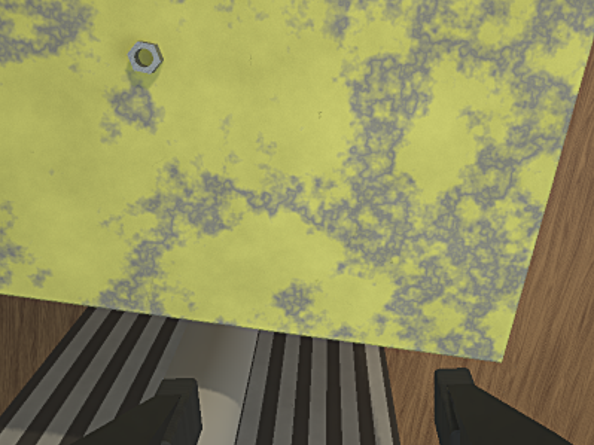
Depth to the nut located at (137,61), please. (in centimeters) 43.5
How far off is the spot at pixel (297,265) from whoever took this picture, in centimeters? 48.5
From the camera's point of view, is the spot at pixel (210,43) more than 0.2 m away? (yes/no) Yes.
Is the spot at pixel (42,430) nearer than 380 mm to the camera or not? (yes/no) No.
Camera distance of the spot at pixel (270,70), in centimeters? 43.8
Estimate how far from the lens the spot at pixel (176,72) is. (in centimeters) 44.2
